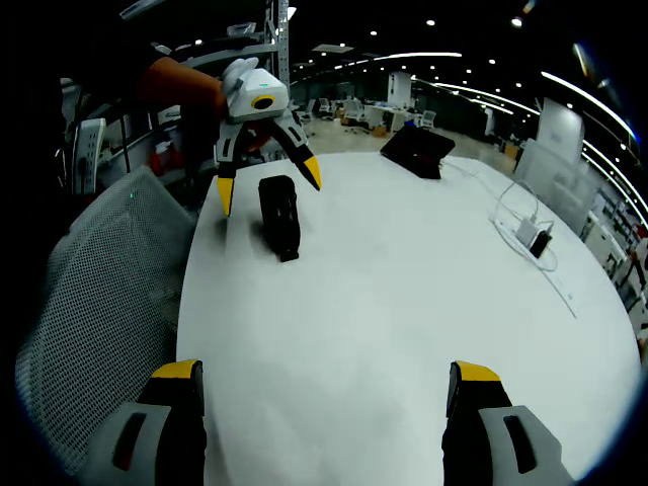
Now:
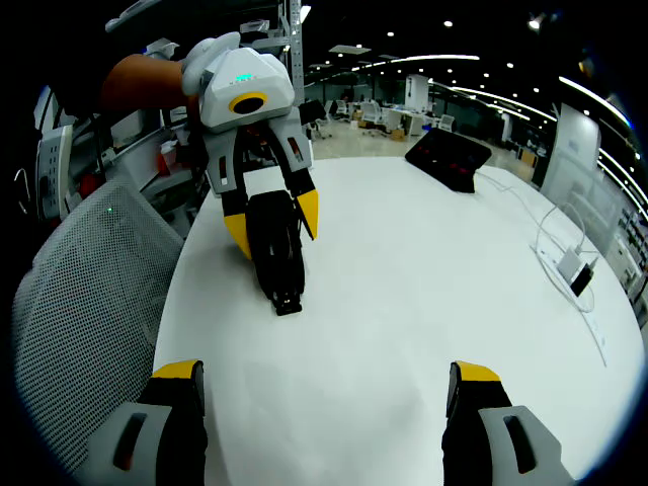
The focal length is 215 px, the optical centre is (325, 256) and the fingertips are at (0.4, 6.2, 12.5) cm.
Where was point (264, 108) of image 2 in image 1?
[272, 107]
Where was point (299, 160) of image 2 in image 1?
[298, 140]
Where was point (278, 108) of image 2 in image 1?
[280, 109]
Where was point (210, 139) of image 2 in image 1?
[225, 127]
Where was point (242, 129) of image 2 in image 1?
[247, 124]
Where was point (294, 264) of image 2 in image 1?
[293, 226]
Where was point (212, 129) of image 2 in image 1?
[235, 118]
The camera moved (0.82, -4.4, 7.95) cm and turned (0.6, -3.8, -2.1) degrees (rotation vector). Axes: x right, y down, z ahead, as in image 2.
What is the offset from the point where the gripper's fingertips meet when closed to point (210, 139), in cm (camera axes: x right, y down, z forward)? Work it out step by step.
In image 1: (225, 127)
Lens distortion: too large to triangulate
Depth: about 15.8 cm
Right of the camera: about -10.9 cm
Down from the camera: about -11.0 cm
Offset = (right, down, depth) - fingertips = (-10.9, -11.0, 15.8) - (0.4, 6.2, 12.5) = (-11.3, -17.2, 3.3) cm
Between the fingers? no
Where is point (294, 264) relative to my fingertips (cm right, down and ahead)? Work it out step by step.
In image 1: (293, 226)
Lens distortion: small
Without the rotation = (293, 226) rotated by (-0.6, 3.8, 2.1) degrees = (309, 228)
Parallax in y = 228 - 264 = -36 px
Pixels from centre = 228 - 256 = -28 px
Depth = (focal length * move down - pixels from centre * move ahead) / parallax = (215 * (-4.4) - (-28) * 7.95) / (-36) = (-946 - (-222.6)) / (-36) = -723.4 / (-36) = 20.1 cm
Right of the camera = (x - centre x) * depth / focal length = (294 - 325) * 20.1 / 215 = -2.9 cm
Down from the camera = (y - centre y) * depth / focal length = (264 - 256) * 20.1 / 215 = 0.7 cm
Offset = (right, down, depth) - fingertips = (-2.9, 0.7, 20.1) - (0.4, 6.2, 12.5) = (-3.3, -5.5, 7.6) cm
Between the fingers? no
